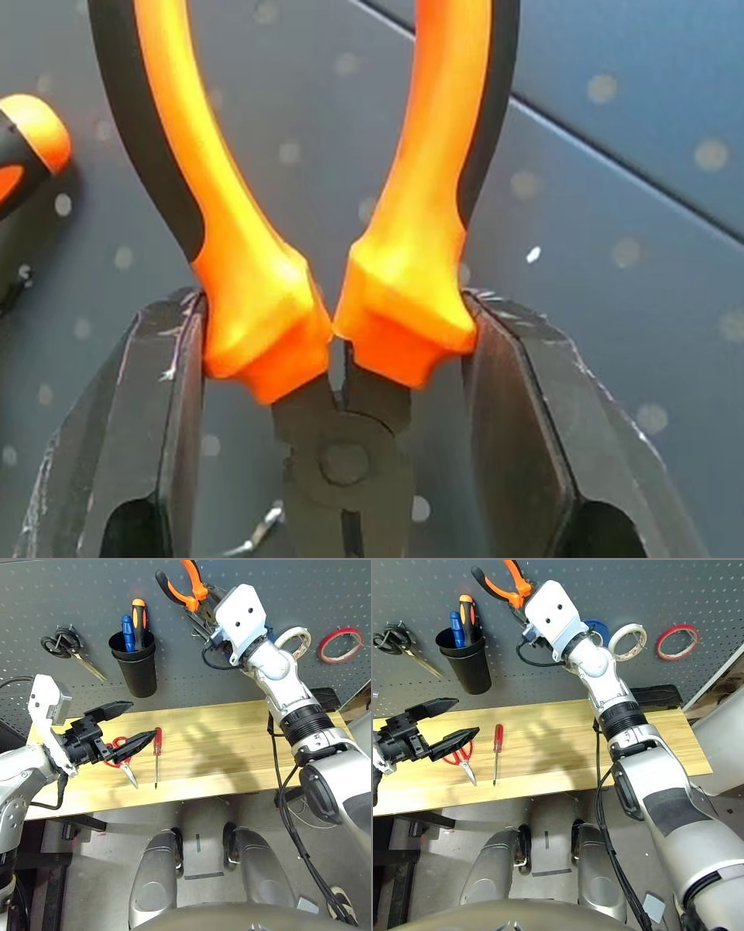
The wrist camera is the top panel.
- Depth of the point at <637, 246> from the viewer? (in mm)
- I'd estimate 160 mm.
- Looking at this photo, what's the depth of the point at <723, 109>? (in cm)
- It's about 15.5 cm away.
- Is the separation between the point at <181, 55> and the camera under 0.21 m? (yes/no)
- Yes.
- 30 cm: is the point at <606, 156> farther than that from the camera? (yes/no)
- No.
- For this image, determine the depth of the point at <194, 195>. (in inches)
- Depth: 4.0 in.
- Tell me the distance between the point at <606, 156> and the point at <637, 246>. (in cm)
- Somewhere around 1.9 cm.
